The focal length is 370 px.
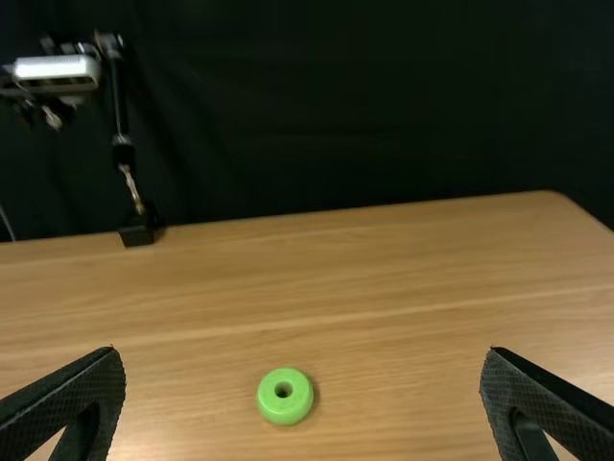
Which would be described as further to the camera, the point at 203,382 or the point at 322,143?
the point at 322,143

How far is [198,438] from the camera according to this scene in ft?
1.09

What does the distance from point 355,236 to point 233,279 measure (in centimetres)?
19.1

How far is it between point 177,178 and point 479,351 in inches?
23.03

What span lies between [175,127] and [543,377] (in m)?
0.68

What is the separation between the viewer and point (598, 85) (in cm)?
61.6

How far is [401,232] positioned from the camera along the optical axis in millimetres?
565

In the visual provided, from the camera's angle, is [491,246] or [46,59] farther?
[491,246]

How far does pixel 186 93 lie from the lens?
0.63 meters

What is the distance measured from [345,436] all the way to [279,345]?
4.69 inches

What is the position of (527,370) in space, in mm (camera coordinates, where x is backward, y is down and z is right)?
(-77, 29, 47)

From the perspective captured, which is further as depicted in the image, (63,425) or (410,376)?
(410,376)

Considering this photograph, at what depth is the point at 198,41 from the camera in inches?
23.10

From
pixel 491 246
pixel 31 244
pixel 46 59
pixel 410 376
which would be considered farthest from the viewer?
pixel 31 244

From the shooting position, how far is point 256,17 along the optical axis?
56.7cm

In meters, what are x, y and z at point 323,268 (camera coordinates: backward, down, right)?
(-0.511, 0.050, 0.031)

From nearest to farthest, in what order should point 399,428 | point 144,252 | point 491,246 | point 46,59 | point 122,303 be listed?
point 399,428 < point 46,59 < point 122,303 < point 491,246 < point 144,252

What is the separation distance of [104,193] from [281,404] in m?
0.58

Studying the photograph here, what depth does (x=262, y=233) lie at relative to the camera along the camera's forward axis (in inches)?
23.10

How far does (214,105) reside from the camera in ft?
2.10

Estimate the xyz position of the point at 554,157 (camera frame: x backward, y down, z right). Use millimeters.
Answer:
(-683, -139, 471)

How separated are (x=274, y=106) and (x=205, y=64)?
12.9 cm

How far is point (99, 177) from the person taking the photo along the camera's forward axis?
699 mm
